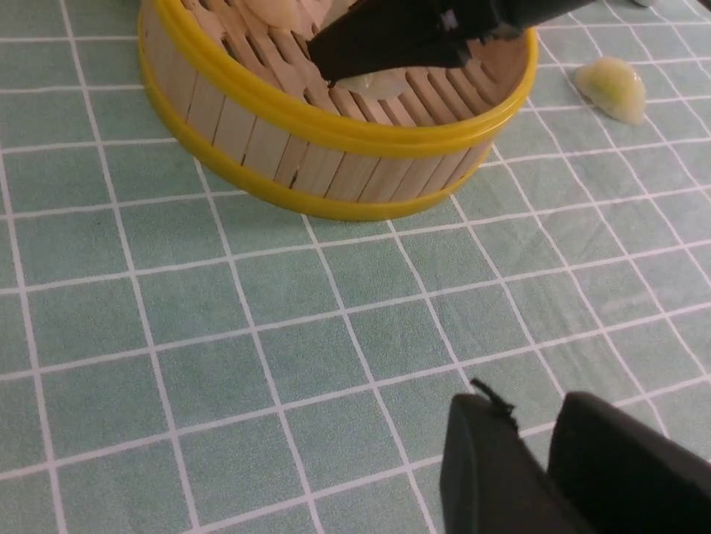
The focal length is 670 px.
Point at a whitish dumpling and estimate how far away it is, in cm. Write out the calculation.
Position in the image: (609, 84)
Endpoints: (601, 108), (631, 66)
Size in pixels = sqrt((631 - 601)**2 + (108 - 66)**2) = 52 px
True size ~ 3.5 cm
Depth = focal length * true size / size in pixels = 670 * 3.5 / 52 = 45.1 cm
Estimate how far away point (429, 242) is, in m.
0.369
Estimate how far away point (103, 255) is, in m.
0.310
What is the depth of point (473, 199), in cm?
39.6
